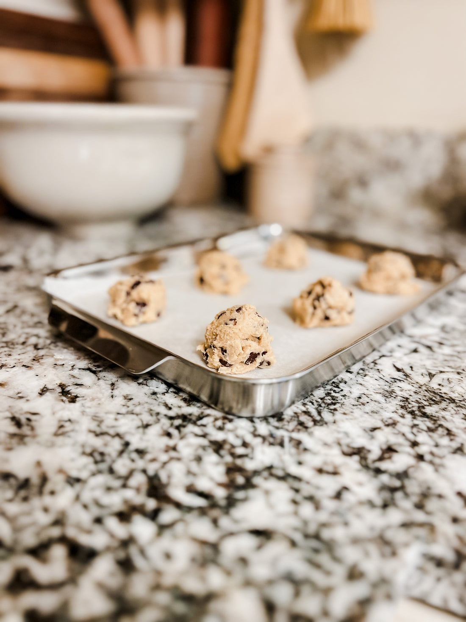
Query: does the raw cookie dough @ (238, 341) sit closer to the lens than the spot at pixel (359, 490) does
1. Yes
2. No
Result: 2
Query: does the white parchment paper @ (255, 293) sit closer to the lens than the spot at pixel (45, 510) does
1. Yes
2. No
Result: 2
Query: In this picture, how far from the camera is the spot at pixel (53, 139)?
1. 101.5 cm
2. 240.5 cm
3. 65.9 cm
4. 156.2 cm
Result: 3
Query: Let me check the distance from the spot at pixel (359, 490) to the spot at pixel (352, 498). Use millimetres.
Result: 7 mm
